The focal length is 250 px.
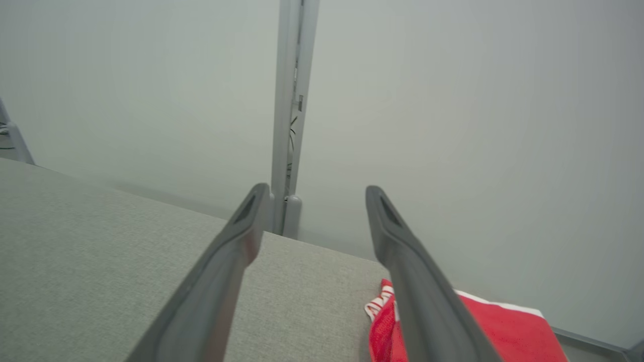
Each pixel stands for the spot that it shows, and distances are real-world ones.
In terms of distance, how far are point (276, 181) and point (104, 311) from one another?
441 mm

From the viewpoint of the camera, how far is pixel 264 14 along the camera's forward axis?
0.454 meters

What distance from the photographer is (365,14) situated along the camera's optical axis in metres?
0.427

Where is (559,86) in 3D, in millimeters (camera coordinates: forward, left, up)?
(412, -416, 161)

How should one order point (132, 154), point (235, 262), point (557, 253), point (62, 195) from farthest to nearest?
point (132, 154)
point (557, 253)
point (62, 195)
point (235, 262)

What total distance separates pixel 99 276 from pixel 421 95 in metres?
0.549

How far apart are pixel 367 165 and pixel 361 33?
0.872ft

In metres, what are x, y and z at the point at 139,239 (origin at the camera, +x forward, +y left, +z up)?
(0.306, 0.230, -0.077)

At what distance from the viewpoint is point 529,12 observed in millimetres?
374

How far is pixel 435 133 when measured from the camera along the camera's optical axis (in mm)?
500

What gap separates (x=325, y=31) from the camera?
1.489 feet

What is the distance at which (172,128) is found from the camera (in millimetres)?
622

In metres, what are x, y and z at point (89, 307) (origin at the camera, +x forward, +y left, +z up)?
(0.222, 0.220, -0.123)

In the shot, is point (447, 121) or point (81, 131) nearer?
point (447, 121)

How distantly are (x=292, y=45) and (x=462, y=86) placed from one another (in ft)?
1.078

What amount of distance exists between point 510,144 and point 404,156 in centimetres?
20.1

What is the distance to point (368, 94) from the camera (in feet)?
1.613

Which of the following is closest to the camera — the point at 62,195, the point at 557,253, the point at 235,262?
the point at 235,262

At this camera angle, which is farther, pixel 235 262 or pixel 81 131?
pixel 81 131

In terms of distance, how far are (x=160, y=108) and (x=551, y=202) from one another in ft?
3.024

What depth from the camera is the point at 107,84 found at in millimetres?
603

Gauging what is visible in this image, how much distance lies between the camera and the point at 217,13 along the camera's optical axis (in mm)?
469

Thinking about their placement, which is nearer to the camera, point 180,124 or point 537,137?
point 537,137
